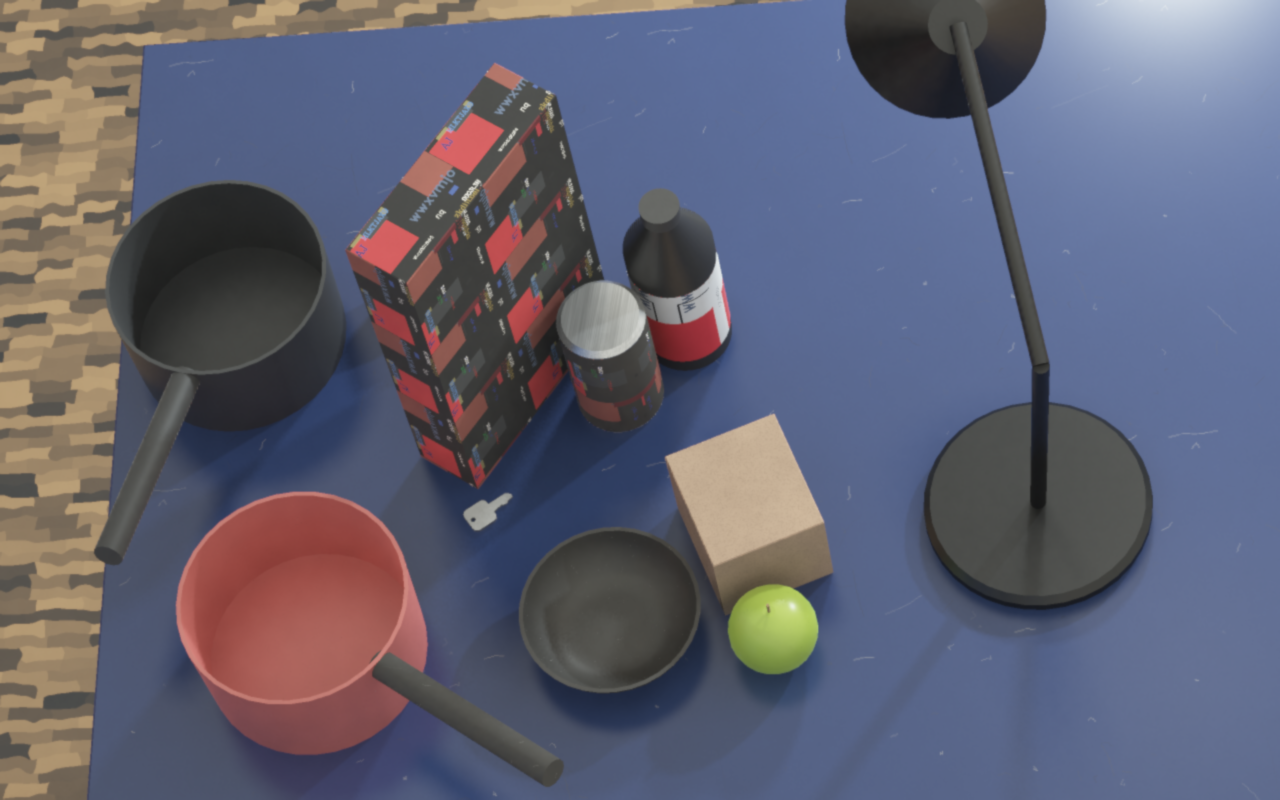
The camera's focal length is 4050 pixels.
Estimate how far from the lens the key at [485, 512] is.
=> 303 centimeters
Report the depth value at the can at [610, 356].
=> 295 centimeters
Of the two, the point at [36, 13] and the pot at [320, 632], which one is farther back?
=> the point at [36, 13]
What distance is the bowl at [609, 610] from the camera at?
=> 298 centimeters
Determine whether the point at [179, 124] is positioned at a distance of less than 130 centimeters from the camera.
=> no
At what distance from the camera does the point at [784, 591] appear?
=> 291 centimeters
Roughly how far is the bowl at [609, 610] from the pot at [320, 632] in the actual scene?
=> 22 centimeters
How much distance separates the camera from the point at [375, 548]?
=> 299 centimeters
